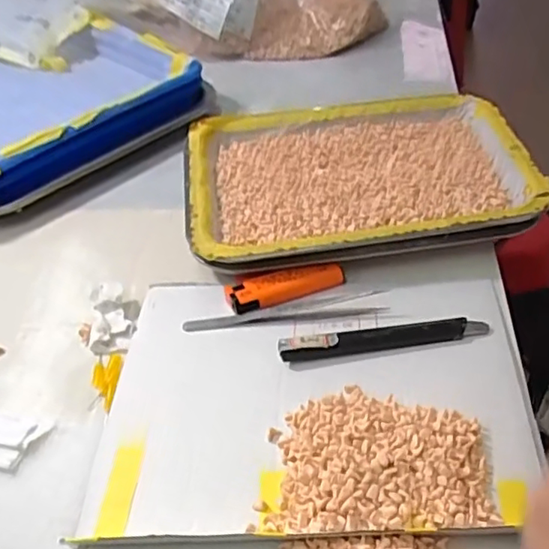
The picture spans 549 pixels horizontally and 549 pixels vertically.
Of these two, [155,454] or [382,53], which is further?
[382,53]

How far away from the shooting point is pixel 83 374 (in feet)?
1.252

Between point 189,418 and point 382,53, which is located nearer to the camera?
point 189,418

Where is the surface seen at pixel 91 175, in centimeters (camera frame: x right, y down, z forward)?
(-14.4, -6.9, 54.2)

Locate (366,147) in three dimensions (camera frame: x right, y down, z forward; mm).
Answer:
(81, -98, 520)

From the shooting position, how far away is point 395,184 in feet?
1.533

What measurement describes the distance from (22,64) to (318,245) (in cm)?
41.0

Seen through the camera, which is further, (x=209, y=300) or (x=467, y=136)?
(x=467, y=136)

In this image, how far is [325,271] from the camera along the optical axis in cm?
41.6

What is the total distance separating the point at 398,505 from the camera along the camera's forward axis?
0.259 m

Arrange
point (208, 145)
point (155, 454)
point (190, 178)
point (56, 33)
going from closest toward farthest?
point (155, 454), point (190, 178), point (208, 145), point (56, 33)

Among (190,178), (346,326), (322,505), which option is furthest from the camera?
(190,178)

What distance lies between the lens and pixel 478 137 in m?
0.510

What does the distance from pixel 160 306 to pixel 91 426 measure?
10.3cm

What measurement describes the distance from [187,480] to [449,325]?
7.45 inches

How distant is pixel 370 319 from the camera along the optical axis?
38.4 centimetres

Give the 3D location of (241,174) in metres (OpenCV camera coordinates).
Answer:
(-0.022, -0.070, 0.501)

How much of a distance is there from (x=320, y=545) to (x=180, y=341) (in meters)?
0.179

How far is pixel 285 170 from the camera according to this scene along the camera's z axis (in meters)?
0.500

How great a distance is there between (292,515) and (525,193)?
0.971ft

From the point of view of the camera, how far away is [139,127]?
567 mm

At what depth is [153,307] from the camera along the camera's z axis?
41.9 cm

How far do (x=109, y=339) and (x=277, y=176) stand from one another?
0.187m
